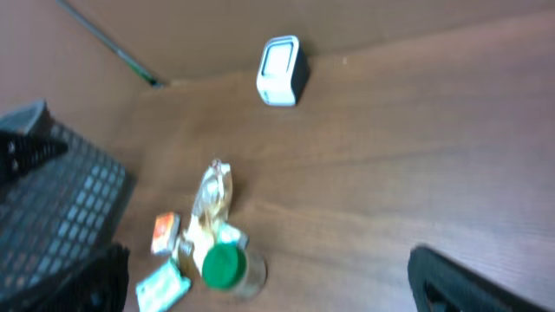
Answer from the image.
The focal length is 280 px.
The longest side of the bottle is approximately 10.2 cm.
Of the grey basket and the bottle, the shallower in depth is the bottle.
